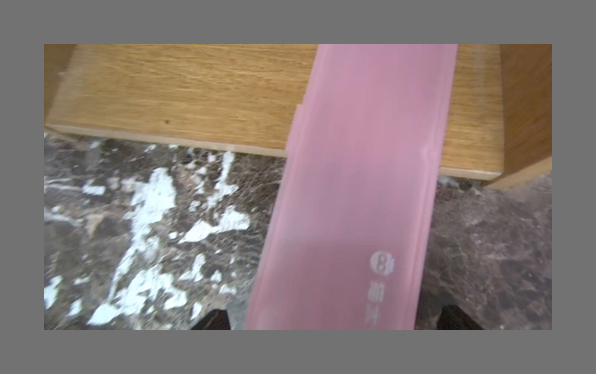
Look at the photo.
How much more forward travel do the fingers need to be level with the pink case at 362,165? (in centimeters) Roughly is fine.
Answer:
Close to 4 centimetres.
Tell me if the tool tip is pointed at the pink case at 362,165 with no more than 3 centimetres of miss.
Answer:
no
